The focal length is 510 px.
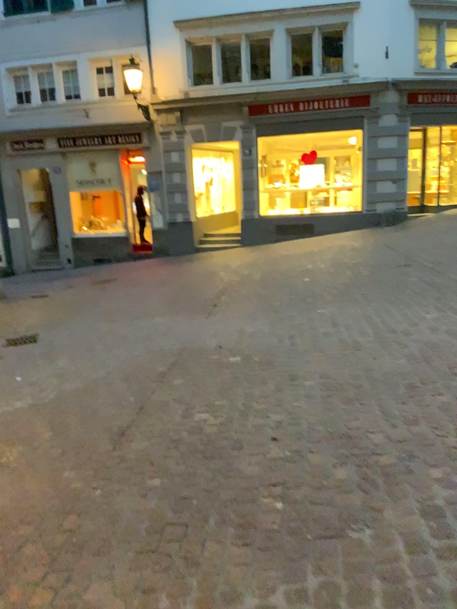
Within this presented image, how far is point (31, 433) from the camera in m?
3.44

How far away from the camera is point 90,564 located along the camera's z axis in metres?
1.99

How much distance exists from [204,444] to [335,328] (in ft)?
7.55

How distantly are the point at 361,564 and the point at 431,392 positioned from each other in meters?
1.55

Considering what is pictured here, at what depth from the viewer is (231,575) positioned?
1.81 metres

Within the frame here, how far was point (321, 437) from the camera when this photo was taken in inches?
106

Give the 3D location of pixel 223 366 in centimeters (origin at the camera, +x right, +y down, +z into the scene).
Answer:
(-3, 57, 423)

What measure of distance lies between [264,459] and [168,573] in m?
0.83

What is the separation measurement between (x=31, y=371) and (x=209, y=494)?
3108 mm

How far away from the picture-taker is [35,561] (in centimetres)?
207

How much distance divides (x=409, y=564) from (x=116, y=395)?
267 centimetres

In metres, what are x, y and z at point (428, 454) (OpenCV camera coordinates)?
(0.94, 0.73, 2.37)

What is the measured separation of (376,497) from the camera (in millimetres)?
2096

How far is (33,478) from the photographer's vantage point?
2811mm

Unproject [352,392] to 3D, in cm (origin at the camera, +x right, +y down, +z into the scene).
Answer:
(80, 60, 325)

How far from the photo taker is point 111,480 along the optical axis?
2631mm

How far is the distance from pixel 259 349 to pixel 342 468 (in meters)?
2.22

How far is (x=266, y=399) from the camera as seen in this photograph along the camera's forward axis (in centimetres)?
336
